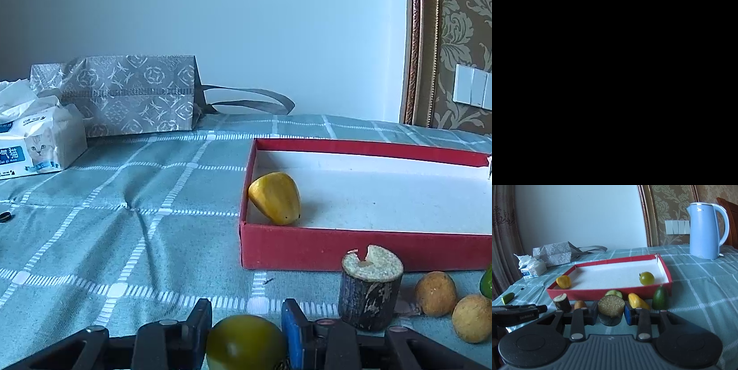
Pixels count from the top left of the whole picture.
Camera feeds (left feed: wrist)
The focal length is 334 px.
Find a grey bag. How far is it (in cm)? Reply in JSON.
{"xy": [129, 93], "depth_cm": 46.4}
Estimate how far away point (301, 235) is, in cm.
19.7
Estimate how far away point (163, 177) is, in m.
0.351
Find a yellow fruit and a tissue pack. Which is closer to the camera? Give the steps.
Yellow fruit: pixel (276, 197), depth: about 24.0 cm
Tissue pack: pixel (31, 143), depth: about 35.1 cm
Compare the depths: 24.0 < 35.1
Closer: yellow fruit
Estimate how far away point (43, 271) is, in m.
0.216
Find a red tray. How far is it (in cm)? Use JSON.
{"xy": [310, 247], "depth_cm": 20.3}
